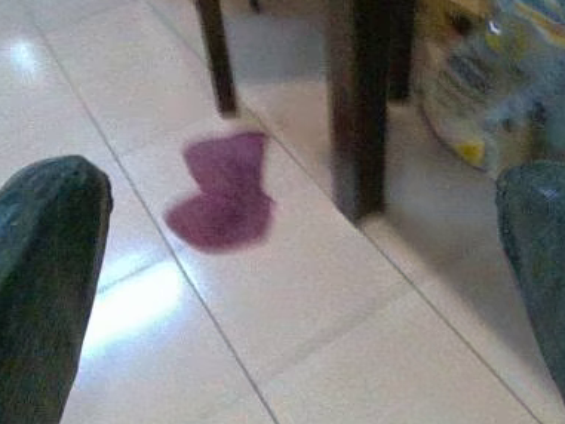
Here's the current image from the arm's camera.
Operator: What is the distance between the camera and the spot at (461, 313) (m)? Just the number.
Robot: 0.886
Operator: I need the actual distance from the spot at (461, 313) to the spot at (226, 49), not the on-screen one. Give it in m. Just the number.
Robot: 0.619
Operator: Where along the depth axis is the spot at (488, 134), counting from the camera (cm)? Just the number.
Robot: 99.7
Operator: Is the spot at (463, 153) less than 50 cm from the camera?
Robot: Nope.
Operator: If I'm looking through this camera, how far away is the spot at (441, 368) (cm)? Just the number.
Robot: 84.2
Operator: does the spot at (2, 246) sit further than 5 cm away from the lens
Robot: Yep.
